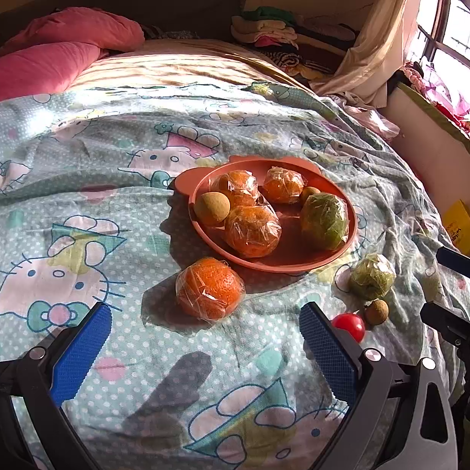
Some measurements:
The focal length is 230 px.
(1) From the camera's view, does putting your hand on the left side of the wrapped orange located at 209,288 and pushing move the wrapped orange located at 209,288 toward the small brown fruit located at 376,312?
Solution: yes
(2) If this photo were flipped vertically, which side would the wrapped green fruit located at 325,221 be on, right or left?
Solution: right
(3) Which way would a fan aimed from the small brown fruit located at 376,312 at the wrapped orange located at 209,288 push the air, right or left as seen by the camera?
Solution: left
